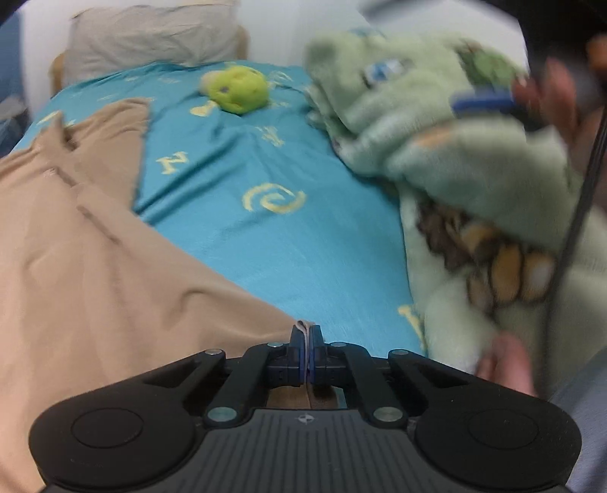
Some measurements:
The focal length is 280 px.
the teal bedsheet at pixel (242, 159) depth (from camera): 31.5 centimeters
the tan garment at pixel (87, 273) observed depth: 16.6 centimeters
more remote of the surface at (474, 322) and the surface at (406, 134): the surface at (406, 134)
deeper of the surface at (345, 414) and the surface at (386, 261): the surface at (386, 261)
the surface at (126, 389) depth (from camera): 6.2 centimeters
